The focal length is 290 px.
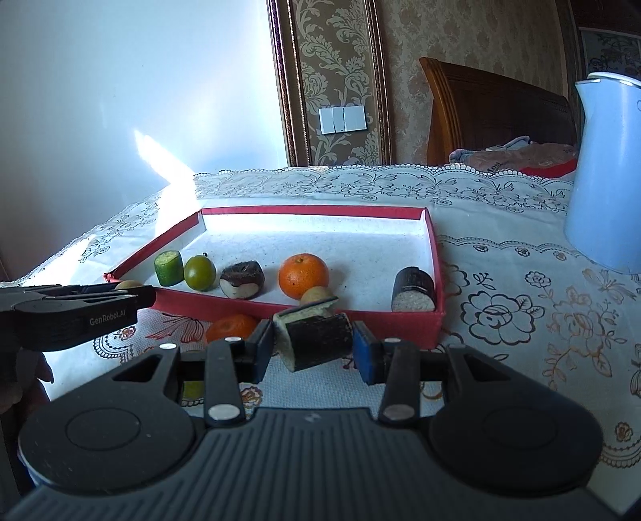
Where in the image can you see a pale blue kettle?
(609, 172)

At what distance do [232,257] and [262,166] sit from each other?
0.690 meters

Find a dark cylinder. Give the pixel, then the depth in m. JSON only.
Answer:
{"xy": [415, 289], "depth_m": 0.202}

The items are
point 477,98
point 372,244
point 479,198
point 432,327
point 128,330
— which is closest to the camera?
point 432,327

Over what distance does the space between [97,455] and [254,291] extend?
22.9cm

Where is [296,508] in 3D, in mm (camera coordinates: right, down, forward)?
(-2, 39, 33)

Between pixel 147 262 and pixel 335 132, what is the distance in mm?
815

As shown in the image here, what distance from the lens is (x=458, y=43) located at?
1.039 m

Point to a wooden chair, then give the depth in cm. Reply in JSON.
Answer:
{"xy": [497, 116], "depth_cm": 115.1}

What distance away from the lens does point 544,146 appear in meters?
1.154

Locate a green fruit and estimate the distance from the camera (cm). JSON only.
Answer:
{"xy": [192, 389], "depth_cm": 16.2}

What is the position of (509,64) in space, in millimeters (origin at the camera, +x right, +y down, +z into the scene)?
(1173, -1119, 1203)

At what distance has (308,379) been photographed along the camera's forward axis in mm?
186

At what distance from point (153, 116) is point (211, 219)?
64.4cm

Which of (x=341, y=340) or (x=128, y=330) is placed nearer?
(x=341, y=340)

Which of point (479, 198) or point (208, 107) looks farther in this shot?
point (208, 107)

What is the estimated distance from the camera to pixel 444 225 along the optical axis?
0.354 metres

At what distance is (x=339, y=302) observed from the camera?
0.818 feet

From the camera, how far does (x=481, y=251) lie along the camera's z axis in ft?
0.949

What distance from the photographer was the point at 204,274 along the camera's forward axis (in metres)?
0.276

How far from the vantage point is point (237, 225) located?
0.406m
